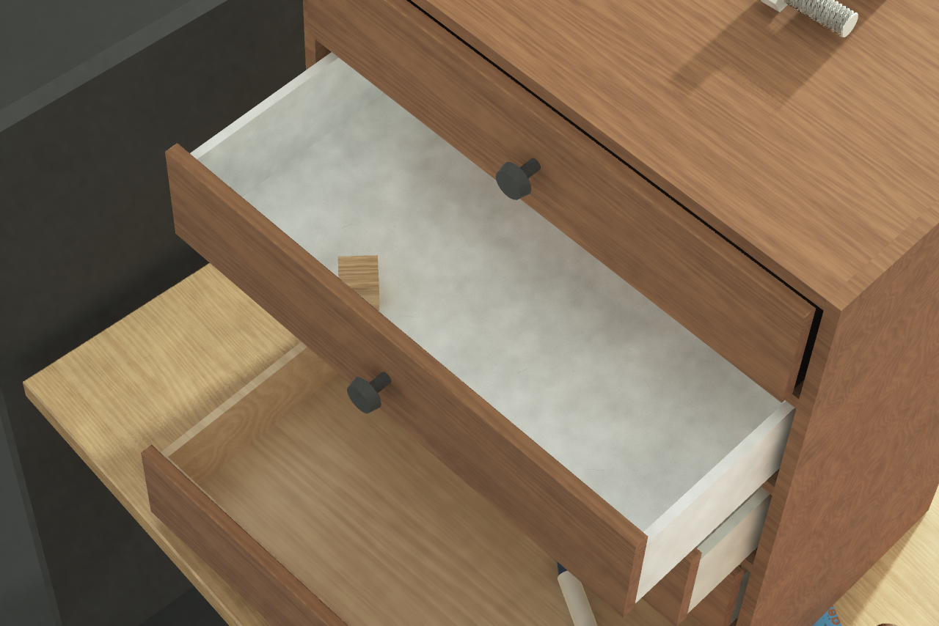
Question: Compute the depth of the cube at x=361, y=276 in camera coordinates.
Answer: about 166cm

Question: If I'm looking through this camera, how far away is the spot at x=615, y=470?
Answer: about 161cm

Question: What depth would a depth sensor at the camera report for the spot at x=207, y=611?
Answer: about 266cm

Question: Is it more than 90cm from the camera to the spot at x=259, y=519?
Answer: yes

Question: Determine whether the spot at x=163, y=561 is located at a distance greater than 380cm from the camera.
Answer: no

